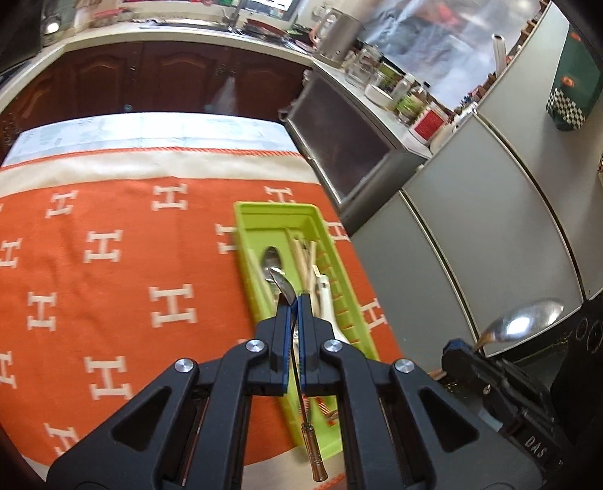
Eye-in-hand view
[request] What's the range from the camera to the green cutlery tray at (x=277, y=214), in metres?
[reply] 0.309 metres
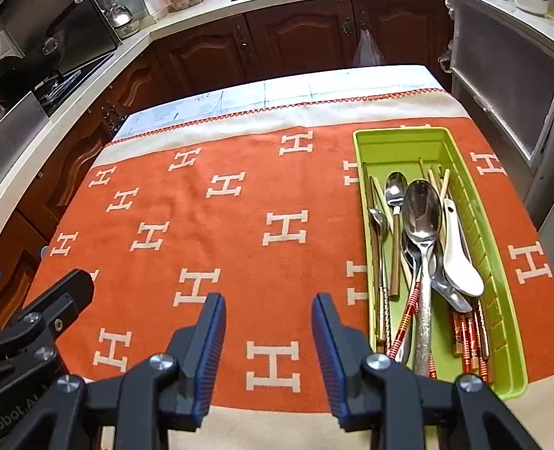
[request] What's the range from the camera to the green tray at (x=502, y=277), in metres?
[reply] 0.203 metres
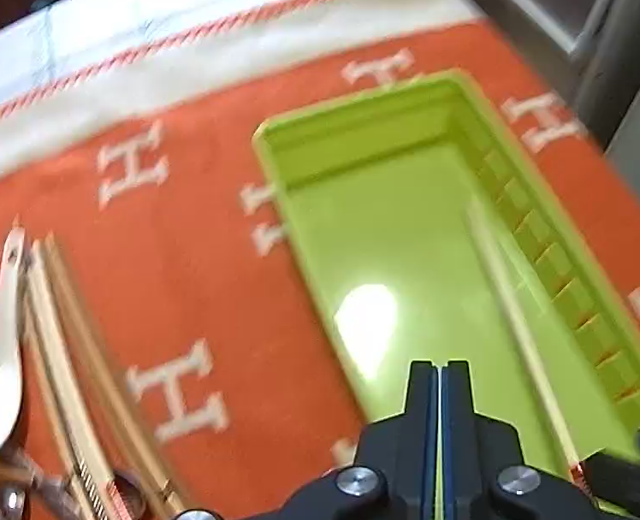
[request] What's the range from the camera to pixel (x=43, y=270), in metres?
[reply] 0.282 metres
